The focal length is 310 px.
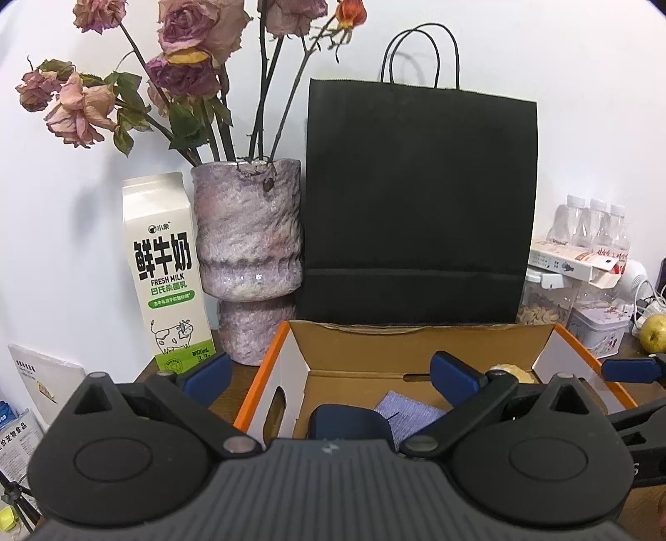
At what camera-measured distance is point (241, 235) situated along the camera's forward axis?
29.8cm

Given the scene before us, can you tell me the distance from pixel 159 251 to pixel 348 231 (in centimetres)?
19.1

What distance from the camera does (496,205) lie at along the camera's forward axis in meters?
0.288

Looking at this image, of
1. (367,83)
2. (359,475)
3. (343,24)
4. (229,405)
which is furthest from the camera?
(229,405)

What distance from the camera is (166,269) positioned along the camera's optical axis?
28.0cm

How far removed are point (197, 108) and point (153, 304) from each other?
0.200 m

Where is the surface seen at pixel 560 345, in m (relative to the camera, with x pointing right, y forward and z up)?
(0.268, 0.284, -0.079)

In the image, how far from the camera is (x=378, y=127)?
279 millimetres

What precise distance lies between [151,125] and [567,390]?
14.70 inches

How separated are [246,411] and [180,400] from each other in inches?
5.34

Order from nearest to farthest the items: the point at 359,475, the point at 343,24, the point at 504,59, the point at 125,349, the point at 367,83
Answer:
the point at 359,475 < the point at 343,24 < the point at 367,83 < the point at 504,59 < the point at 125,349

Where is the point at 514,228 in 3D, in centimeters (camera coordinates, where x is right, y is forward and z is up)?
(19.9, 29.2, 5.4)

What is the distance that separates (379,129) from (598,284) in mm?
315

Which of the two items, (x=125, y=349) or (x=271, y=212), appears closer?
(x=271, y=212)

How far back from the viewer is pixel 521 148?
0.262 m

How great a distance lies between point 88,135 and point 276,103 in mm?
251

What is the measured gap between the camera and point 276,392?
0.822ft

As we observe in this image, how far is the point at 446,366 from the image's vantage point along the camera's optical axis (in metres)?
0.122

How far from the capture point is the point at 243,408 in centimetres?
19.8

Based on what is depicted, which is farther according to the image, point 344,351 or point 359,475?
point 344,351

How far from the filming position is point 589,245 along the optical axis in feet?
1.236

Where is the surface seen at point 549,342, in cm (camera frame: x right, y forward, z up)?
(26.6, 30.5, -7.9)
